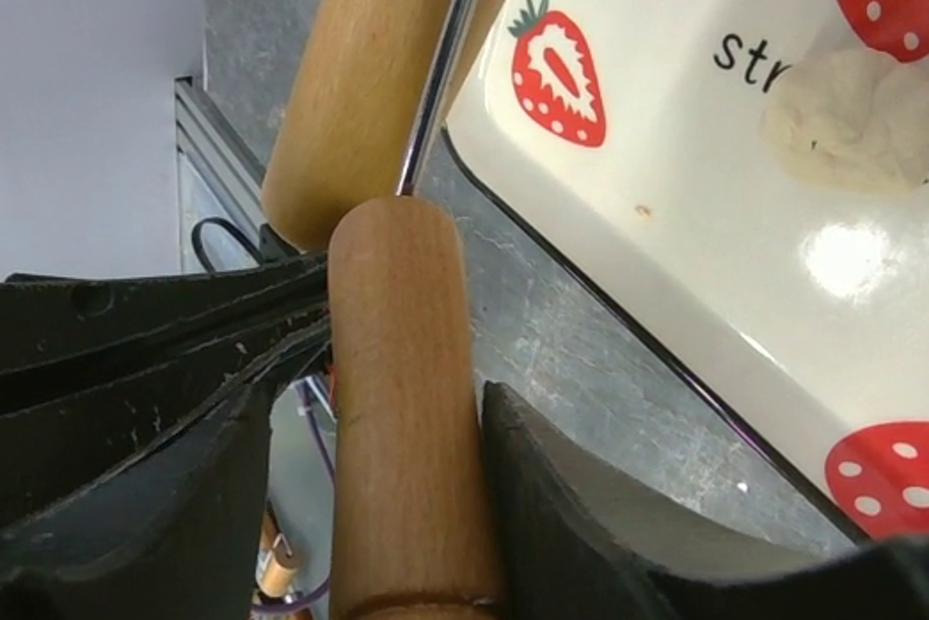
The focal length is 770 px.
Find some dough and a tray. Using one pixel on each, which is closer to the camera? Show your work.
Dough: pixel (864, 127), depth: about 19.3 cm
Tray: pixel (905, 331), depth: about 22.4 cm
Compare the depths: 19.3 < 22.4
Closer: dough
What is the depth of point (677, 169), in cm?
27.6
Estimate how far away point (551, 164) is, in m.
0.330
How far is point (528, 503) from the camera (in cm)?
10.0
